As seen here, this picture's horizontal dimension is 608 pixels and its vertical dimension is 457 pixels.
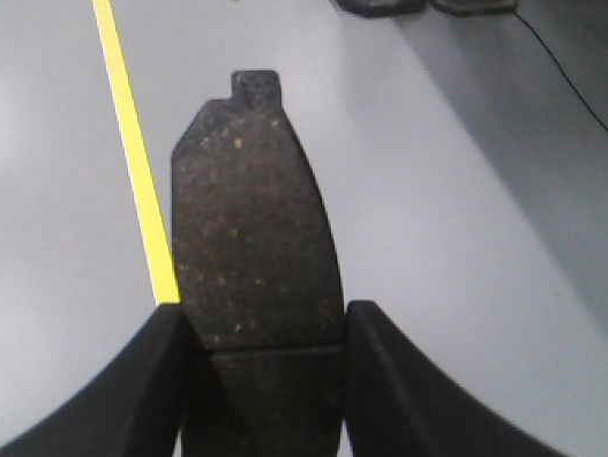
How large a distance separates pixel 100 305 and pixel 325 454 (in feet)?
3.845

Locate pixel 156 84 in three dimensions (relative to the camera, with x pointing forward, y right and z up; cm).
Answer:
(165.9, -44.0, 42.8)

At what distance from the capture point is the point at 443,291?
1.424m

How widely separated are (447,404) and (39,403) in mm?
1167

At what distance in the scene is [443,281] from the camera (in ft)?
4.734

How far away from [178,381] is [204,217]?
38mm

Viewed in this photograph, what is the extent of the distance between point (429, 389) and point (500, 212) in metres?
1.595

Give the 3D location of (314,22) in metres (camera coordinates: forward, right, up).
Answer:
(1.983, 0.037, 0.726)

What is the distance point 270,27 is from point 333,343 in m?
1.937

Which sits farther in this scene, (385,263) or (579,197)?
(579,197)

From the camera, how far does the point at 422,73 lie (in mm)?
1919

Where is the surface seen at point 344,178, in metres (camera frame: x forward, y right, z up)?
(1.580, 0.112, 0.139)

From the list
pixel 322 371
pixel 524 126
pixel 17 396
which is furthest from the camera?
pixel 524 126

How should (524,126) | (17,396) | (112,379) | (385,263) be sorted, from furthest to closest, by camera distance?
1. (524,126)
2. (385,263)
3. (17,396)
4. (112,379)

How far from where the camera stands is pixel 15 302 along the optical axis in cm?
118.9

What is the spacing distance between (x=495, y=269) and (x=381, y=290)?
0.316 meters

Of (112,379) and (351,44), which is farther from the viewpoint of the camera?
(351,44)

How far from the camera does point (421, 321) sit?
136.5 cm

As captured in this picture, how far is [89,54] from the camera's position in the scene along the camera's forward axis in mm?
1670

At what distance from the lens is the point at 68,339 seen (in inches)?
45.94

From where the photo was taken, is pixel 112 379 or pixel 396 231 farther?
pixel 396 231

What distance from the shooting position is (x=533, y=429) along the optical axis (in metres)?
1.264

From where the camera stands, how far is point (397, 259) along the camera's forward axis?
1456mm
